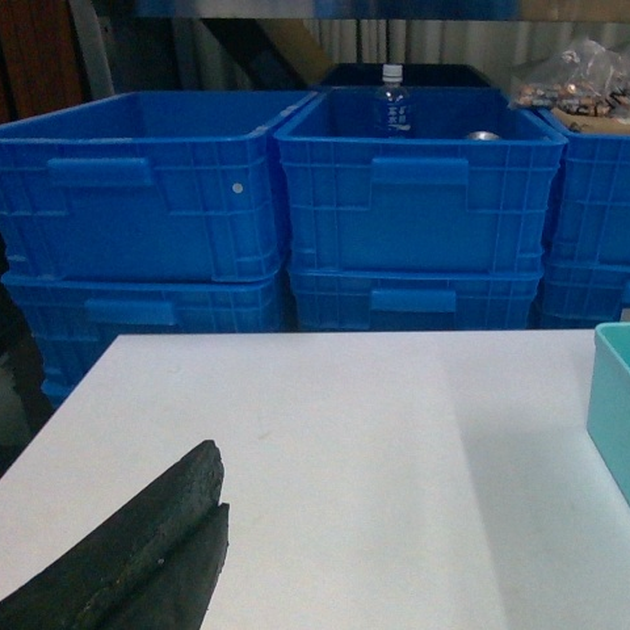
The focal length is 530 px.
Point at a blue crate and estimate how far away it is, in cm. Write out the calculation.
Pixel: (435, 202)
Edge pixels: (287, 178), (549, 181)
Size in the image = √((549 - 287)² + (181 - 178)²) = 262 px
Physical size ≈ 28.4 cm
Depth = focal length · physical size / size in the image = 530 · 28.4 / 262 = 57.5 cm
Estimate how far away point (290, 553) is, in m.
0.358
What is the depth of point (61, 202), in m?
0.548
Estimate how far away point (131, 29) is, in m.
0.972
